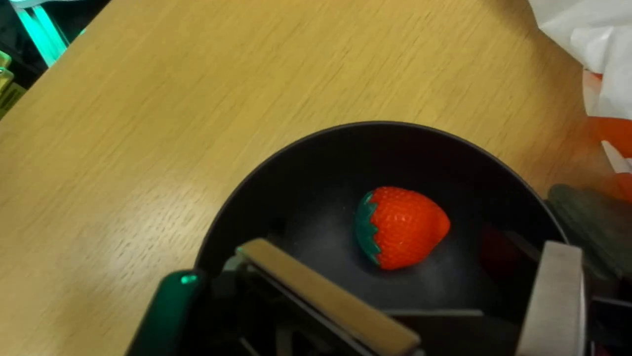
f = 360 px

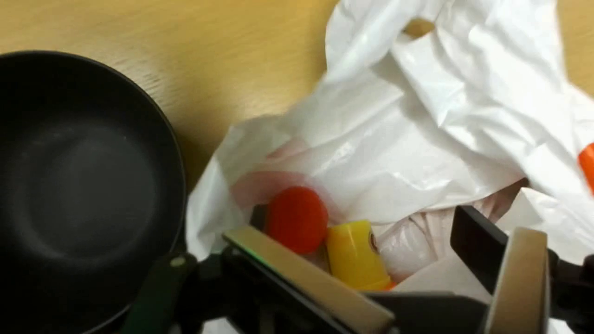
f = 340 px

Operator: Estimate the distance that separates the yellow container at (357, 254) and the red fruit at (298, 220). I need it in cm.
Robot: ~5 cm
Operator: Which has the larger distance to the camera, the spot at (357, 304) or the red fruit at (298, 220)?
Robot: The red fruit at (298, 220)
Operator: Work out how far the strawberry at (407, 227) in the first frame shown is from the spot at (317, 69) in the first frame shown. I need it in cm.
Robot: ~13 cm
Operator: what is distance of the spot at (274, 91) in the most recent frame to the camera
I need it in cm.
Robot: ~28 cm
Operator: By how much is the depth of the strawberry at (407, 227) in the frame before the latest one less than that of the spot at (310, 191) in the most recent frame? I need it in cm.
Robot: 6 cm
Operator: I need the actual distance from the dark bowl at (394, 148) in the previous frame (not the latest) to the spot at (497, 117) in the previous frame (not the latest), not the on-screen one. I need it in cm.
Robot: ~10 cm
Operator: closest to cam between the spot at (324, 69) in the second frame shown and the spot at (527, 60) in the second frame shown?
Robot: The spot at (527, 60) in the second frame shown
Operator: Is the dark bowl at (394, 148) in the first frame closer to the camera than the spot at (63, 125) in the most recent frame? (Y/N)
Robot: Y
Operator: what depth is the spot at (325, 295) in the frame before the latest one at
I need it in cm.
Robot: ~9 cm
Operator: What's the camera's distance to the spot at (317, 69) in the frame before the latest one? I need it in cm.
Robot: ~25 cm
